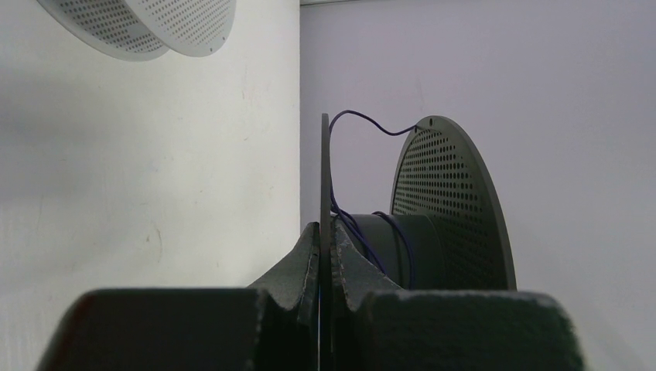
Operator: Which of the dark spool at (456, 202) and the counter at (155, 170) is at the front, depth-wise?
Robot: The dark spool.
Operator: Kindly provide the distance between the counter at (155, 170) and the dark spool at (456, 202).
Robot: 30.6 centimeters.
Operator: Pixel (57, 32) or pixel (587, 87), farther from camera?
Robot: Pixel (587, 87).
Operator: Work out how far pixel (377, 98) is from the camera's viewpoint.
Robot: 78.6 centimeters.
Operator: Pixel (169, 199) — depth?
Robot: 36.5 centimeters.
Operator: For pixel (35, 103) and pixel (199, 52), which is farther from the camera?
Robot: Pixel (199, 52).
